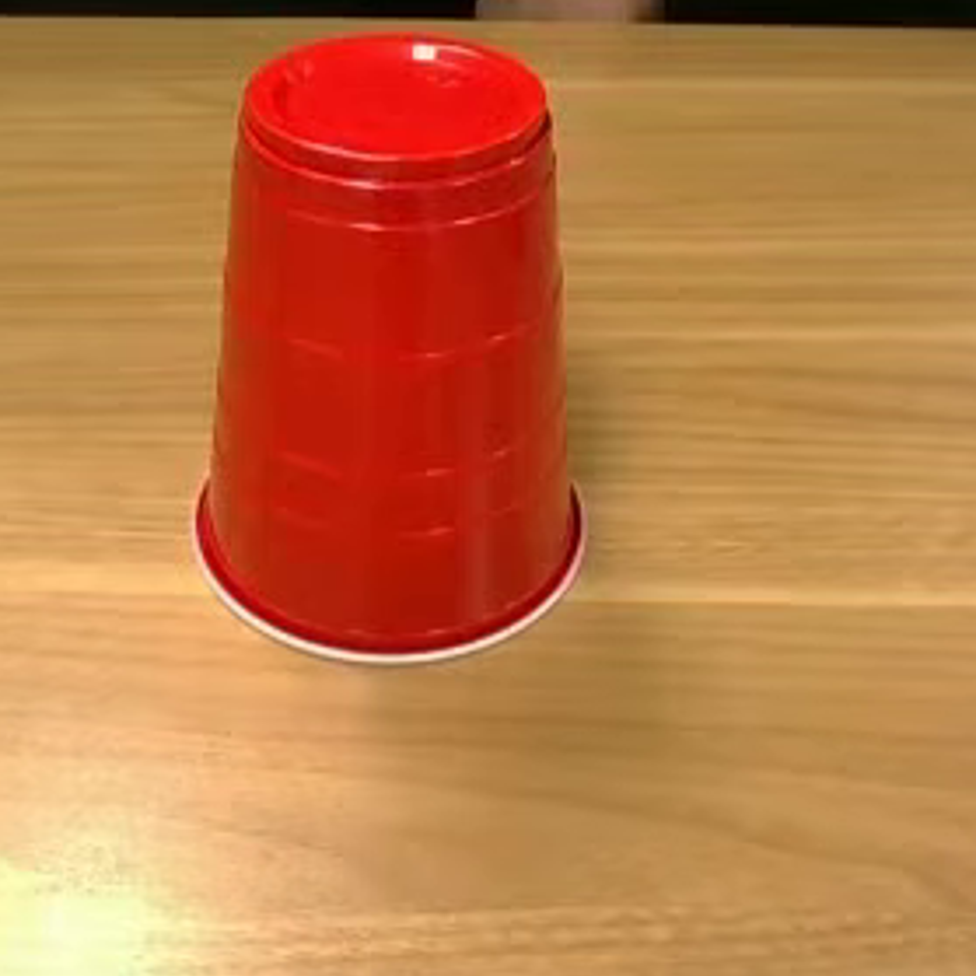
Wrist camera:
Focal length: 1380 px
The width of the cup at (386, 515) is 7 cm.
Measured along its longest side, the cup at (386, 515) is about 13 cm.
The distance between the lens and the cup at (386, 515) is 28 cm.
